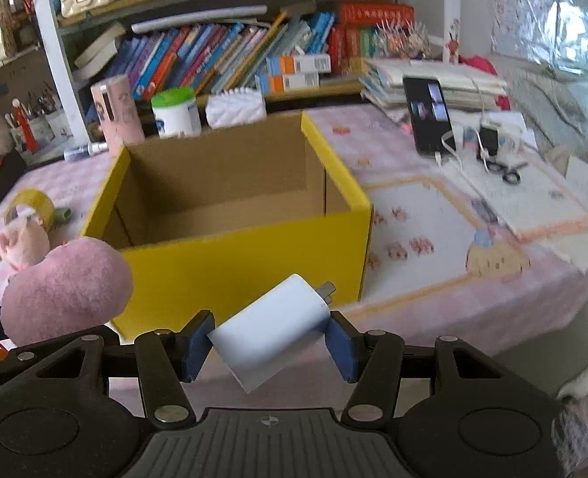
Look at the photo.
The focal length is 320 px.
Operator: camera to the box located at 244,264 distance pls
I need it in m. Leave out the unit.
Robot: 0.253
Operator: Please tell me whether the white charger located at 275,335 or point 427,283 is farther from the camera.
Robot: point 427,283
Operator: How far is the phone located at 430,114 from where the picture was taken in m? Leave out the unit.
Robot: 0.527
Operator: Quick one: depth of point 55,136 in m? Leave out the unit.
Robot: 0.754
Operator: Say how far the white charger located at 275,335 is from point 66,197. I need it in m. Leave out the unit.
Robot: 0.585
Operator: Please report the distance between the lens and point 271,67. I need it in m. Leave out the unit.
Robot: 0.690
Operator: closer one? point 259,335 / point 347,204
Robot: point 259,335
